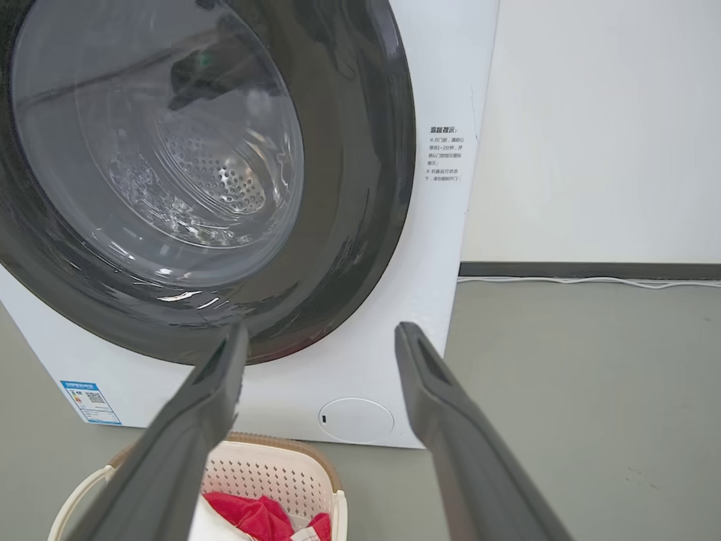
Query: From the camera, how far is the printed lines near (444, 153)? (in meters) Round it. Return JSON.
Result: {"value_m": 0.36}
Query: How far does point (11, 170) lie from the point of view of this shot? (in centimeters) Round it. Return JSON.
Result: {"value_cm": 36}
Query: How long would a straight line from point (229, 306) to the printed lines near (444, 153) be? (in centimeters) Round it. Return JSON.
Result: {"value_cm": 28}
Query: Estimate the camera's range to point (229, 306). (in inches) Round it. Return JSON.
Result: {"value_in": 17}
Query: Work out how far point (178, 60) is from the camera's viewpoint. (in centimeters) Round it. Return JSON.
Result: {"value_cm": 34}
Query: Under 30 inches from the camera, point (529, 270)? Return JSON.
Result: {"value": false}
